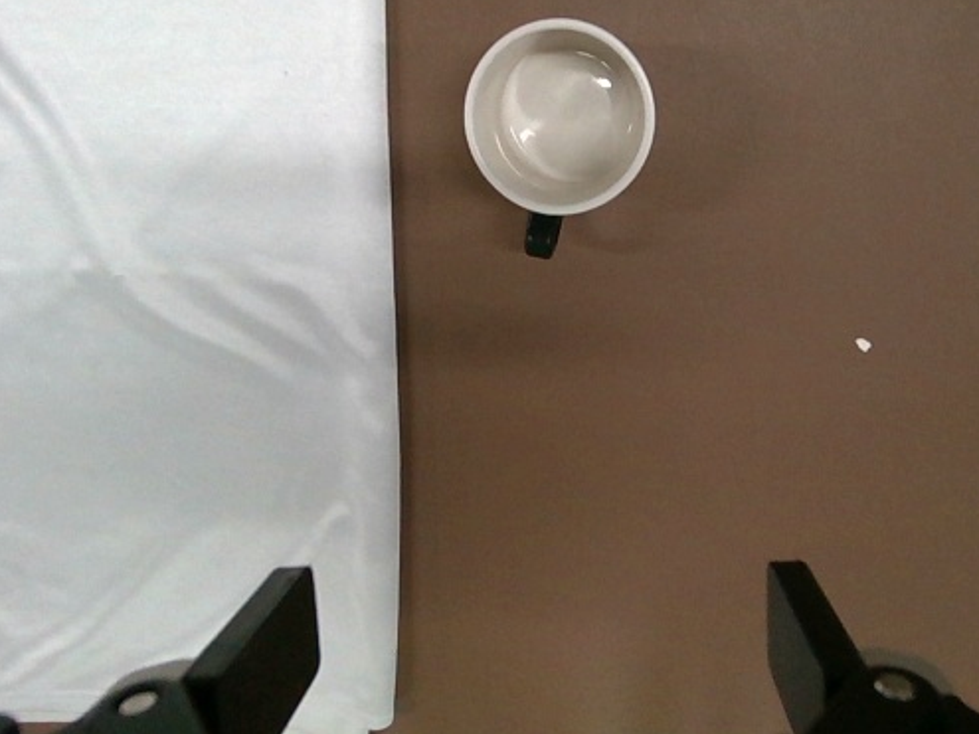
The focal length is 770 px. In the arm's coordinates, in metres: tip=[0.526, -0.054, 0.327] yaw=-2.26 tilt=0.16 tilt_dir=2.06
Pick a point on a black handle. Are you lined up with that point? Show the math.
Black handle: pixel (542, 224)
Going straight down, the gripper lands at: (602, 254)
Error right in the image ≈ -0.030 m
Error up in the image ≈ 0.028 m
Image right, in the arm's axes = (cos(yaw), sin(yaw)) = (cos(-2.26), sin(-2.26)) = (-0.636, -0.772)
Image up, in the arm's axes = (-sin(yaw), cos(yaw)) = (0.772, -0.636)
Move = error right × image right + error up × image up = -0.030 × (-0.636, -0.772) + 0.028 × (0.772, -0.636) = (0.041, 0.005) m
New position = tip + move = (0.526, -0.054) + (0.041, 0.005) = (0.567, -0.049) m
Length of the move = √(0.041² + 0.005²) = 0.041 m
Lined up (within 0.02 m)? 0.041 ≥ 0.02, so no
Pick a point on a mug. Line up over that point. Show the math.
Mug: pixel (560, 103)
Going straight down, the gripper lands at: (602, 254)
Error right in the image ≈ -0.024 m
Error up in the image ≈ 0.093 m
Image right, in the arm's axes = (cos(yaw), sin(yaw)) = (cos(-2.26), sin(-2.26)) = (-0.636, -0.772)
Image up, in the arm's axes = (-sin(yaw), cos(yaw)) = (0.772, -0.636)
Move = error right × image right + error up × image up = -0.024 × (-0.636, -0.772) + 0.093 × (0.772, -0.636) = (0.087, -0.041) m
New position = tip + move = (0.526, -0.054) + (0.087, -0.041) = (0.613, -0.095) m
Length of the move = √(0.087² + (-0.041)²) = 0.096 m
Lined up before moving (within 0.02 m)? 0.096 ≥ 0.02, so no
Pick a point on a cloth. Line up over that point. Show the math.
Cloth: pixel (178, 313)
Going straight down, the gripper lands at: (602, 254)
Error right in the image ≈ -0.280 m
Error up in the image ≈ -0.039 m
Image right, in the arm's axes = (cos(yaw), sin(yaw)) = (cos(-2.26), sin(-2.26)) = (-0.636, -0.772)
Image up, in the arm's axes = (-sin(yaw), cos(yaw)) = (0.772, -0.636)
Move = error right × image right + error up × image up = -0.280 × (-0.636, -0.772) + (-0.039) × (0.772, -0.636) = (0.148, 0.241) m
New position = tip + move = (0.526, -0.054) + (0.148, 0.241) = (0.674, 0.187) m
Length of the move = √(0.148² + 0.241²) = 0.283 m
Lined up before moving (within 0.02 m)? 0.283 ≥ 0.02, so no
